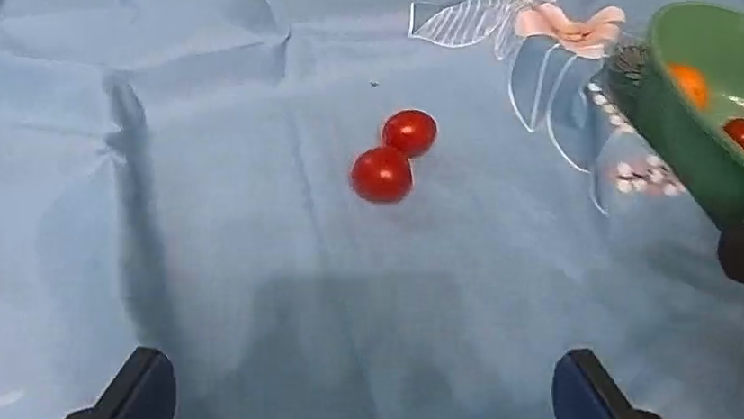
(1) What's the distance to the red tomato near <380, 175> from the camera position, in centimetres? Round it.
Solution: The depth is 27 centimetres.
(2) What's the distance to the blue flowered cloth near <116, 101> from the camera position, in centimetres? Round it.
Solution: The depth is 28 centimetres.
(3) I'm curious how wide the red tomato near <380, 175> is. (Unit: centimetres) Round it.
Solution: 3 centimetres
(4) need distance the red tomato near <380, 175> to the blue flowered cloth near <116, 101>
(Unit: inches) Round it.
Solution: It's about 6 inches.
